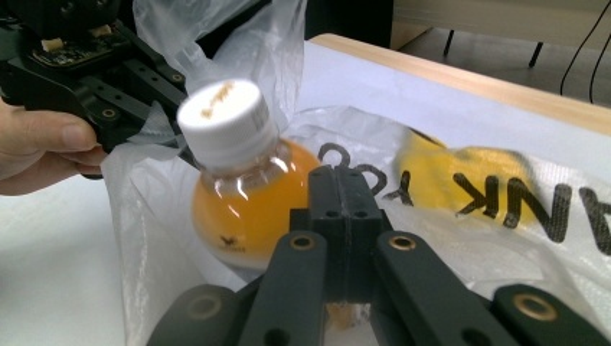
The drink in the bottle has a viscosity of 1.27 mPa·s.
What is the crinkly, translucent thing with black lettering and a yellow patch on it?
It is a plastic bag.
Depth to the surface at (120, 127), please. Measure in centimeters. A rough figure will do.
I'd say 16 cm.
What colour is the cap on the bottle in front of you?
White, with some brownish marks
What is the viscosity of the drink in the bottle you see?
The drink's viscosity is 1.27 mPa·s.
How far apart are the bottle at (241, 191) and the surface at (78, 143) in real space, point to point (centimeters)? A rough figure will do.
I'd say 10 cm.
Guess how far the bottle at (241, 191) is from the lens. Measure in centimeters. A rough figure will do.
It's 11 cm away.
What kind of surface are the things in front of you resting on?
They are resting on a white tabletop with a light wooden edge.
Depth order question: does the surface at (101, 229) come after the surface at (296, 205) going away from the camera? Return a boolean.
True
